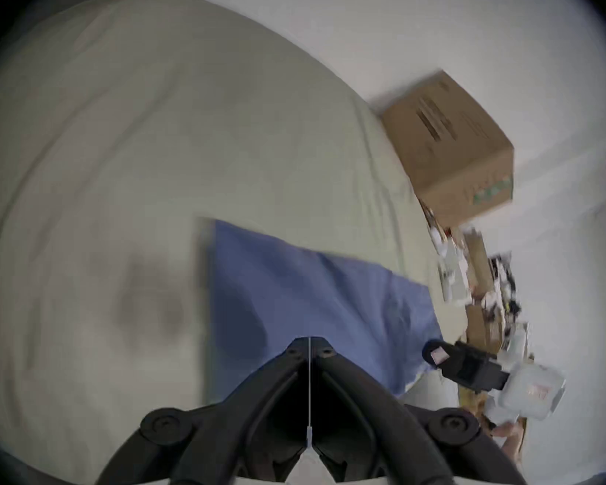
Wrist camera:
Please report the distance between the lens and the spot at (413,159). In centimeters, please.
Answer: Its depth is about 81.3 cm.
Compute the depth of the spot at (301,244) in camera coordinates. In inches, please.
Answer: Close to 8.8 in.
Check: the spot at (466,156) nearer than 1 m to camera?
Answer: Yes
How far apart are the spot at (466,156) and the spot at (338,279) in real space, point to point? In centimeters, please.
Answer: That's roughly 82.3 cm.
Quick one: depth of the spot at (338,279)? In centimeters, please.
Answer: It's 23.0 cm away.
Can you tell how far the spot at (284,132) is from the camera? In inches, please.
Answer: Its depth is about 11.2 in.
